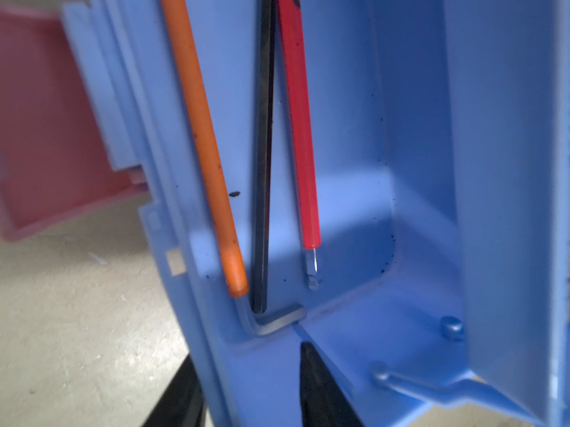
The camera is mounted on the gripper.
Which has the larger distance to the camera, the spot at [345, 392] or the spot at [355, 95]?

The spot at [355, 95]

Is the spot at [364, 302] nearer to the point the photo was taken from than the spot at [150, 316]?

No

what depth is the spot at [364, 134] at

0.15 meters

Please compute the straight-line distance between the spot at [150, 316] and the spot at [345, 392].

0.10 meters

Depth to the spot at [399, 225], please.

0.17 meters

